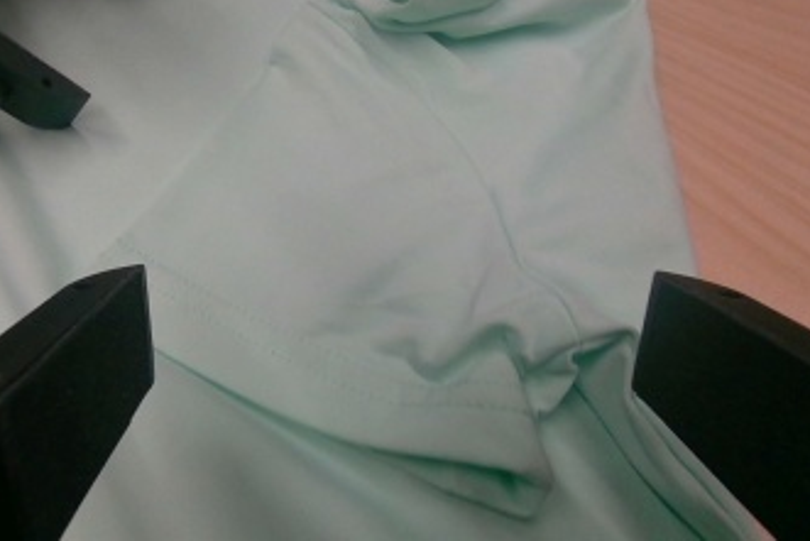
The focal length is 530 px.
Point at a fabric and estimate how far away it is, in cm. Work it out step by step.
Pixel: (414, 228)
Opposite edges: (113, 246), (686, 246)
Apparent size = 686 - 113 = 573 px
Real size: about 15.9 cm
Distance = focal length * real size / apparent size = 530 * 15.9 / 573 = 14.7 cm
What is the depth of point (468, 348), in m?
0.129
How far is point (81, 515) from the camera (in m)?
0.115
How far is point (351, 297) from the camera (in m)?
0.140
